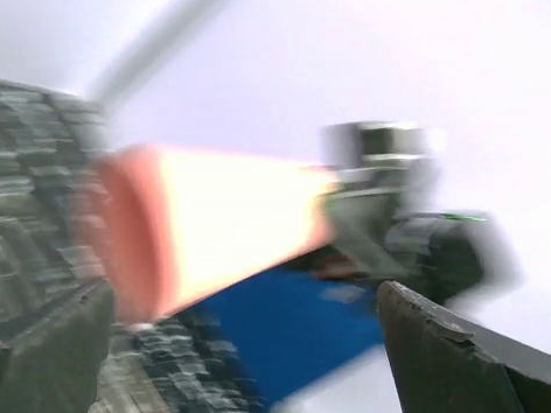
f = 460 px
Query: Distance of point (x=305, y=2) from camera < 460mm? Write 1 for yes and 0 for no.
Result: 0
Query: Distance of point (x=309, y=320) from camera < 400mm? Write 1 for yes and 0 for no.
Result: 0
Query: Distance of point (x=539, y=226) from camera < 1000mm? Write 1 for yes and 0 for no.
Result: 1
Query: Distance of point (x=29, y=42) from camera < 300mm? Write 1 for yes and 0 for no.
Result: 0
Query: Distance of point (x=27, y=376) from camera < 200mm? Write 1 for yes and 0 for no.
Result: 1
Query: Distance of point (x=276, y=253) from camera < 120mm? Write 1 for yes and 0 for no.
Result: 0
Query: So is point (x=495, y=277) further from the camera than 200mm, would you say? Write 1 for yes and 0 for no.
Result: 1
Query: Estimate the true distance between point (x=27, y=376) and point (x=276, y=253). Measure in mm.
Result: 187mm
